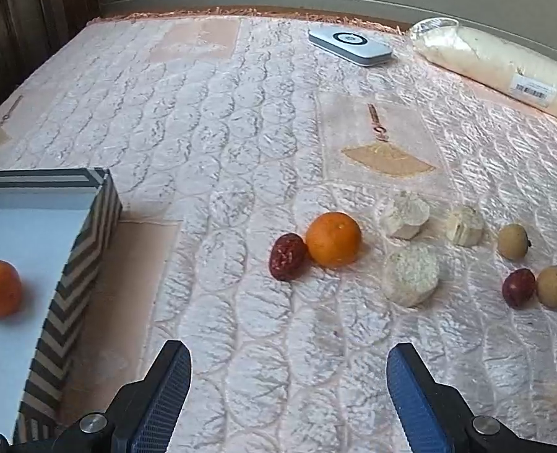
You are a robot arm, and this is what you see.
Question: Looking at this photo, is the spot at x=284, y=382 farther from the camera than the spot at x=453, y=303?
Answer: No

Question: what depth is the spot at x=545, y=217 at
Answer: 264 millimetres

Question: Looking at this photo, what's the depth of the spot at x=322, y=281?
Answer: 214 millimetres

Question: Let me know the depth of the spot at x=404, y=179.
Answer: 279 millimetres

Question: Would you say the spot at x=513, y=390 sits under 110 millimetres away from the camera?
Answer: No

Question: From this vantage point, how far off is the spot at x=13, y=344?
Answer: 173 millimetres

